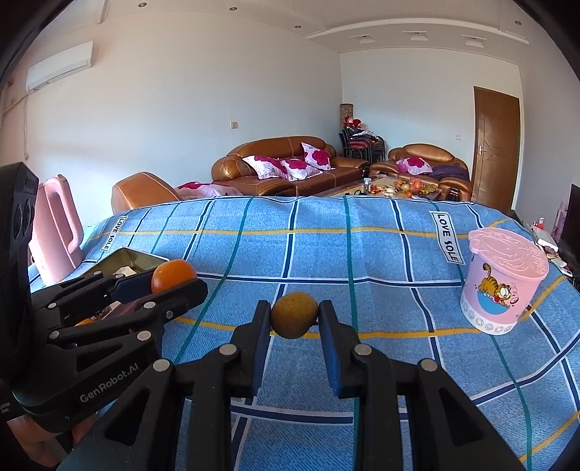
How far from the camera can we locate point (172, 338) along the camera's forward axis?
0.622 feet

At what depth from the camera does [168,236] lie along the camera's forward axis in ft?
1.114

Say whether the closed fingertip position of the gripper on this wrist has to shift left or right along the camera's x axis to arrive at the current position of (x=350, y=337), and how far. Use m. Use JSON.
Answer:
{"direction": "right", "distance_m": 0.023}

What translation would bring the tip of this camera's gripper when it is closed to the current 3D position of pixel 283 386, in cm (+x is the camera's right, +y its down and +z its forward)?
(-0.8, 6.9, 1.8)

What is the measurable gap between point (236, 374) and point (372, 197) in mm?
332

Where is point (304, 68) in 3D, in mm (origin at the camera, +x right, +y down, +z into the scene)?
(196, -2974, 2750)

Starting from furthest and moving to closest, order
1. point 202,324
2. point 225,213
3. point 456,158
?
point 456,158 > point 225,213 > point 202,324

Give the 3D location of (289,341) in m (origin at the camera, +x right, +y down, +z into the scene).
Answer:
(-0.003, 0.082, 0.187)

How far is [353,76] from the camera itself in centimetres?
322.2

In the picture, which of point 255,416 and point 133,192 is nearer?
point 255,416

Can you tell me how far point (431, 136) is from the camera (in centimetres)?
285.0

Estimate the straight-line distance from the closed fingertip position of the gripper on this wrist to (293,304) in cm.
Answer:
1.7

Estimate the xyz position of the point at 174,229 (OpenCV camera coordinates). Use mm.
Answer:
(-203, -34, 347)

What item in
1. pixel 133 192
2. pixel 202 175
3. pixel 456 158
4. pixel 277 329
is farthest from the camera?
pixel 456 158

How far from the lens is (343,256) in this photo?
0.282m

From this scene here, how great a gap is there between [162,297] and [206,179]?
8.558 ft

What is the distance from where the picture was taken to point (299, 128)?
3125mm

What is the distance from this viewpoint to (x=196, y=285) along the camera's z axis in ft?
0.445

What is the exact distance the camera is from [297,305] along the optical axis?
113 mm

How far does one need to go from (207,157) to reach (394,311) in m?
2.630

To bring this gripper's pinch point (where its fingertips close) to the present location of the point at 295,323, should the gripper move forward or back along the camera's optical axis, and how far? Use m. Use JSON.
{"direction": "back", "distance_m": 0.019}

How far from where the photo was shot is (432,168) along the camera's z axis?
8.490 feet

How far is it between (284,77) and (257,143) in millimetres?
1299

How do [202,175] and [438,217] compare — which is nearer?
[438,217]

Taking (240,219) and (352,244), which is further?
(240,219)

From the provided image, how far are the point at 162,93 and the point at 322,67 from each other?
2.860 meters

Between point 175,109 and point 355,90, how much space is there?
10.856 feet
